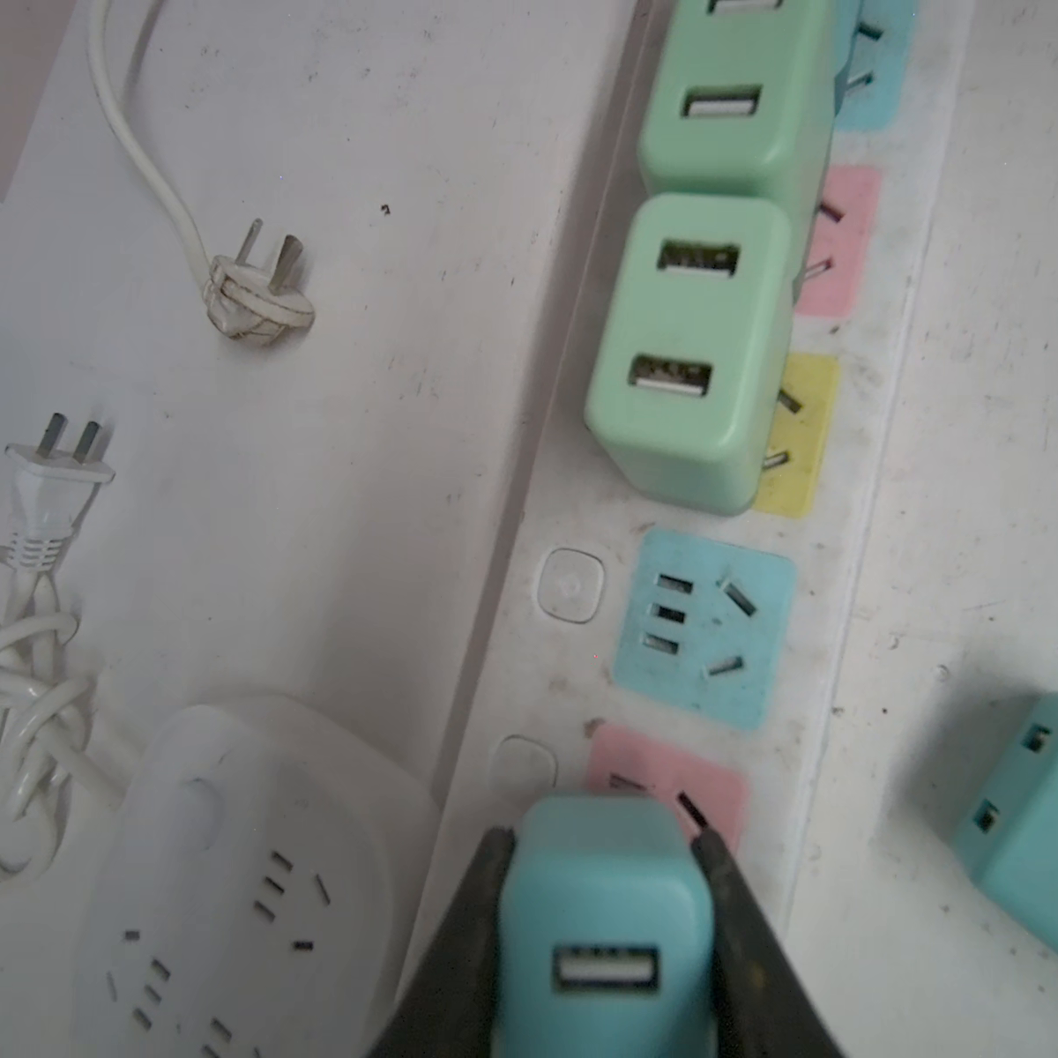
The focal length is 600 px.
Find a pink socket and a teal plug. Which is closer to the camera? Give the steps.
Pink socket: pixel (711, 787), depth ~ 12.2 cm
Teal plug: pixel (601, 906), depth ~ 7.0 cm
Depths: 7.0 < 12.2
Closer: teal plug
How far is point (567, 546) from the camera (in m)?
0.14
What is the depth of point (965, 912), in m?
0.13
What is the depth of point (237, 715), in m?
0.17
